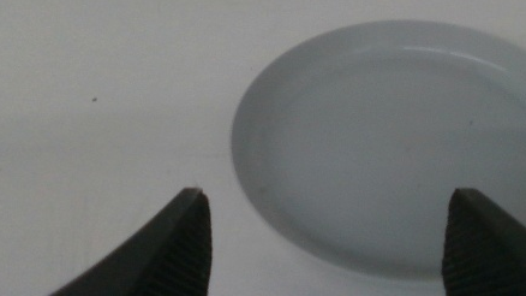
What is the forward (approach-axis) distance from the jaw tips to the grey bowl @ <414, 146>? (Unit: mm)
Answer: Approximately 160 millimeters
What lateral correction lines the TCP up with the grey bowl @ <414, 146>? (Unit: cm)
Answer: 5.5 centimeters to the right
